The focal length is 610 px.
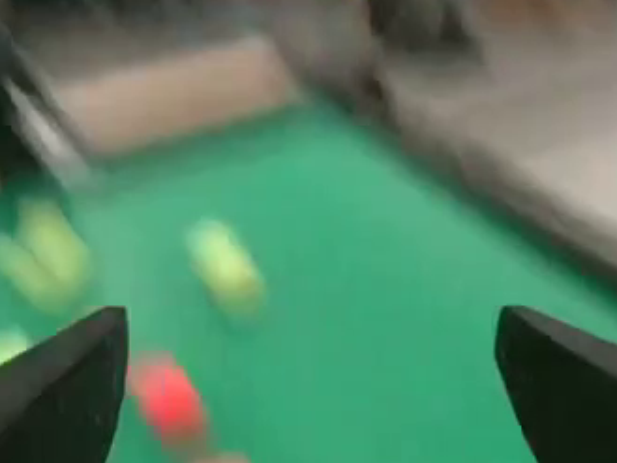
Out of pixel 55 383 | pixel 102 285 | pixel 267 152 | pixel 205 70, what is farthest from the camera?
pixel 205 70

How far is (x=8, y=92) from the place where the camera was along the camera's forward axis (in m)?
0.554

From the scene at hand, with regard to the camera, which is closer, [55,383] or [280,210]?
[55,383]

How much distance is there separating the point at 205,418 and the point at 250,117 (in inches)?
13.31

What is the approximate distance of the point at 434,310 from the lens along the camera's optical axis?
394 mm

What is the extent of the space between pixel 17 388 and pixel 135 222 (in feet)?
1.331

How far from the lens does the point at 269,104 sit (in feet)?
2.006

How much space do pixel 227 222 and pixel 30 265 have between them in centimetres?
14.8

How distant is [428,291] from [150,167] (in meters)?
0.265

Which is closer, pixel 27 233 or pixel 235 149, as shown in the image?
pixel 27 233

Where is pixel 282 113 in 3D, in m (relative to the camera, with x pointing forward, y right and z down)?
(0.598, -0.028, -0.117)

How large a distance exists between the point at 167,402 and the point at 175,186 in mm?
232

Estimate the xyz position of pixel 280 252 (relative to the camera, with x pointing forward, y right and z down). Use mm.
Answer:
(437, -21, 15)

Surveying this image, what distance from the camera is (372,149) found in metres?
0.541

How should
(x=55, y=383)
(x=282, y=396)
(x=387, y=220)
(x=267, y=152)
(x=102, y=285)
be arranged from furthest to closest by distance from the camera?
1. (x=267, y=152)
2. (x=387, y=220)
3. (x=102, y=285)
4. (x=282, y=396)
5. (x=55, y=383)

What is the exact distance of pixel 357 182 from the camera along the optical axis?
0.502 meters

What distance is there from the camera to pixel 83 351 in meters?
0.083

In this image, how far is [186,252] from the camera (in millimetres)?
436

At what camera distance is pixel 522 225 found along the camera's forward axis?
0.460 meters

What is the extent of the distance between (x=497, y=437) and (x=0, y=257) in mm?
354

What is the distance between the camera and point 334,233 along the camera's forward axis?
1.481 ft

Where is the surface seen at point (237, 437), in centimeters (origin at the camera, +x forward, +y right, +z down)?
(32.1, -3.9, 11.0)

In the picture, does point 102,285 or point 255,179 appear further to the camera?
point 255,179
